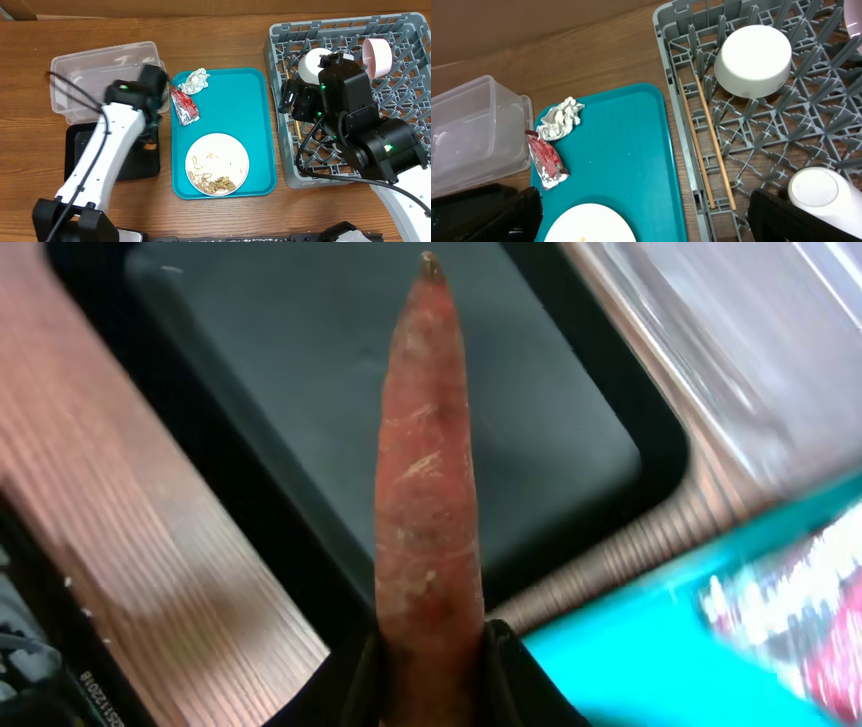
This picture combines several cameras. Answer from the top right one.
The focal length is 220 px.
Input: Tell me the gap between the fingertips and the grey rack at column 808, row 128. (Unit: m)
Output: Around 0.321 m.
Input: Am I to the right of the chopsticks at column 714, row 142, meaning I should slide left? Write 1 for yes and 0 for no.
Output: 0
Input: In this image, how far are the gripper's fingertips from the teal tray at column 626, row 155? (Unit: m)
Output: Around 0.338 m.
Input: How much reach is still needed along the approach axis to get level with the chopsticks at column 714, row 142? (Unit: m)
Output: Around 0.245 m.
